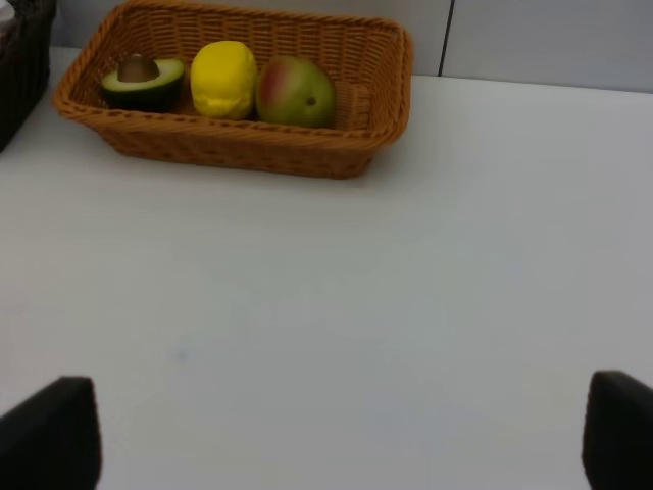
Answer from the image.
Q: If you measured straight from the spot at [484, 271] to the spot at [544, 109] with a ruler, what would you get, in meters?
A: Approximately 0.236 metres.
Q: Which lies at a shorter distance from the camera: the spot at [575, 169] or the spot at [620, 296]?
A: It's the spot at [620, 296].
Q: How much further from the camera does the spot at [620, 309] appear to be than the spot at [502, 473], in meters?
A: Something like 0.083 metres.
